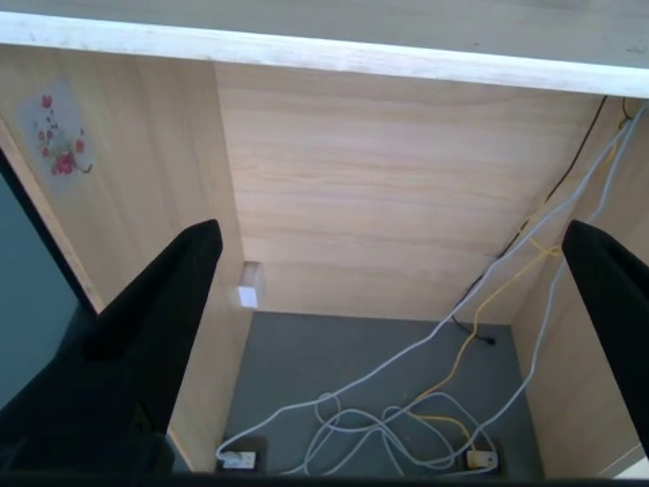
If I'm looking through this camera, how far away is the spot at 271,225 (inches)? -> 42.9 inches
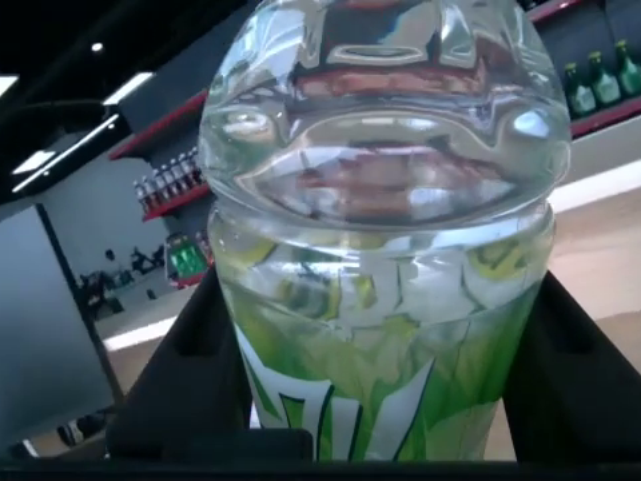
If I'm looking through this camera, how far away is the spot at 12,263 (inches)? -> 24.5 inches
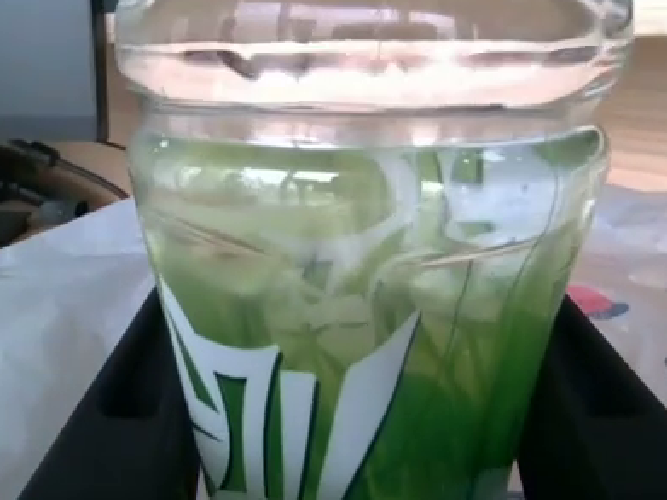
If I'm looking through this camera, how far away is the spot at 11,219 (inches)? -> 20.1 inches
